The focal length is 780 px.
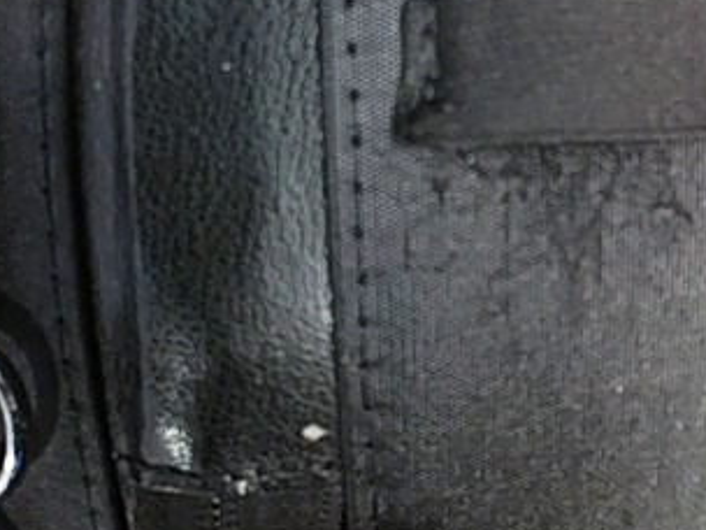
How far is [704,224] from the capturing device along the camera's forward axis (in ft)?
0.275

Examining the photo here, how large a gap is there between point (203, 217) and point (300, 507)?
0.039 metres

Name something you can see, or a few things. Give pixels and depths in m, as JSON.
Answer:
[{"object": "black case", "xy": [565, 340], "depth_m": 0.089}]

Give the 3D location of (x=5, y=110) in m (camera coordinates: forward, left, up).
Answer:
(0.090, 0.044, 0.018)

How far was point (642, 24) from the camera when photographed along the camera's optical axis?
0.074 meters

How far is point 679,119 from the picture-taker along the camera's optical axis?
0.076 m

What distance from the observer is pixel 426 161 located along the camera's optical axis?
0.284 ft

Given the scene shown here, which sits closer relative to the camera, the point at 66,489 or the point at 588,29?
the point at 588,29

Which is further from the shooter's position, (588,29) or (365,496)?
(365,496)

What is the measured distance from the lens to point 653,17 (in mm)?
74

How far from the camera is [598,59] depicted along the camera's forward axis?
7.5cm

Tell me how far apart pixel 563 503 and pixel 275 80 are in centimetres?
6.2

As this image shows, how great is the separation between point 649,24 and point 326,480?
0.215 ft

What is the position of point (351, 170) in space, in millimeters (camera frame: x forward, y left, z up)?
(88, 0, 11)

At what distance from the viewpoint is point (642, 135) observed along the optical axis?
0.076 meters

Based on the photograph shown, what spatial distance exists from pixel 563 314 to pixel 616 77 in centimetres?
2.8

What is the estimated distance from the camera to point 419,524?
0.314 feet
